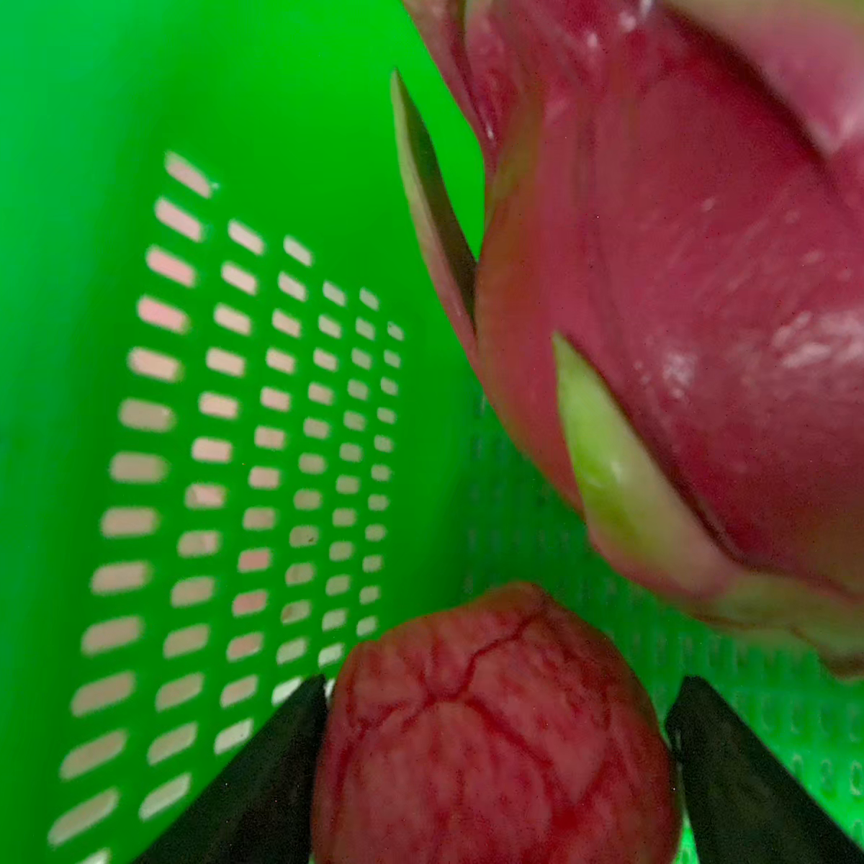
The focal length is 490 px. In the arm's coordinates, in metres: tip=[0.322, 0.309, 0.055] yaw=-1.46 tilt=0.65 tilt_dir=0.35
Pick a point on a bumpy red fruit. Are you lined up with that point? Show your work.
Bumpy red fruit: pixel (495, 754)
Where the gripper would land if it went straight down: (506, 703)
Gap right in the picture ≈ 0.002 m
Gap up in the picture ≈ 0.001 m
Picture right, in the arm's axes = (cos(yaw), sin(yaw)) = (cos(-1.46), sin(-1.46)) = (0.111, -0.994)
Picture up, in the arm's axes = (-sin(yaw), cos(yaw)) = (0.994, 0.111)
Move = gap right × picture right + gap up × picture up = 0.002 × (0.111, -0.994) + 0.001 × (0.994, 0.111) = (0.001, -0.002) m
Target = tip + move = (0.322, 0.309) + (0.001, -0.002) = (0.323, 0.307) m
Distance to move = √(0.001² + (-0.002)²) = 0.002 m
Lined up (within 0.02 m)? 0.002 < 0.02, so yes
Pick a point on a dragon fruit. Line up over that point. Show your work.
Dragon fruit: pixel (817, 340)
Where the gripper would land if it went straight down: (506, 703)
Gap right in the picture ≈ 0.041 m
Gap up in the picture ≈ 0.051 m
Picture right, in the arm's axes = (cos(yaw), sin(yaw)) = (cos(-1.46), sin(-1.46)) = (0.111, -0.994)
Picture up, in the arm's axes = (-sin(yaw), cos(yaw)) = (0.994, 0.111)
Move = gap right × picture right + gap up × picture up = 0.041 × (0.111, -0.994) + 0.051 × (0.994, 0.111) = (0.055, -0.035) m
Target = tip + move = (0.322, 0.309) + (0.055, -0.035) = (0.377, 0.274) m
Distance to move = √(0.055² + (-0.035)²) = 0.065 m
Lined up to begin with (within 0.02 m)? 0.065 ≥ 0.02, so no
